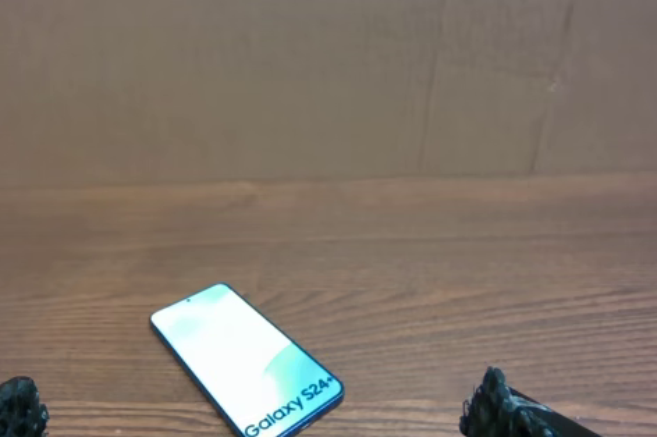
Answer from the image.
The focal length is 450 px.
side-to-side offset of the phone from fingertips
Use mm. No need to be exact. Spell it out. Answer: Right by four millimetres.
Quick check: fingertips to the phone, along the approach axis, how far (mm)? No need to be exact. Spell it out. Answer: One hundred fifty-six millimetres.
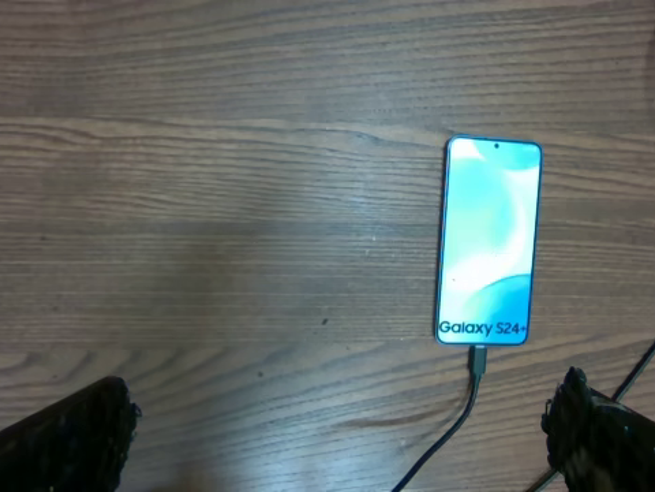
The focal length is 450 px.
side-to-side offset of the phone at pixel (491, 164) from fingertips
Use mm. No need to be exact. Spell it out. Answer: Right by one hundred eight millimetres.
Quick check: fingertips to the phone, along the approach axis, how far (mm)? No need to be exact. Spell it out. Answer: Two hundred fifty-seven millimetres.
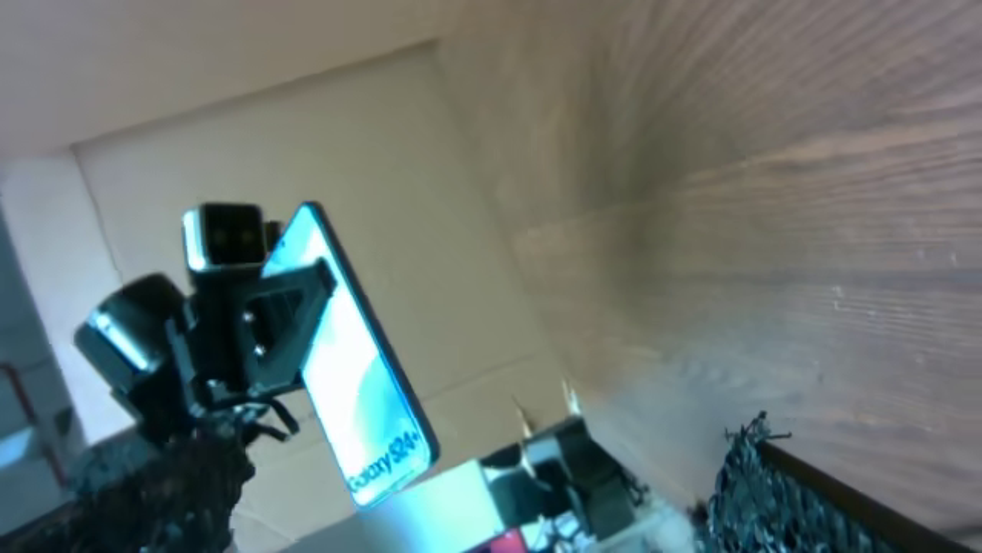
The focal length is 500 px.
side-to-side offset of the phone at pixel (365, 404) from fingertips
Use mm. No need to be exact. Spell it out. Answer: Left by sixty-two millimetres.
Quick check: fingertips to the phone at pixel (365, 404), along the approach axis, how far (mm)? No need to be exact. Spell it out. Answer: One hundred twenty-nine millimetres.
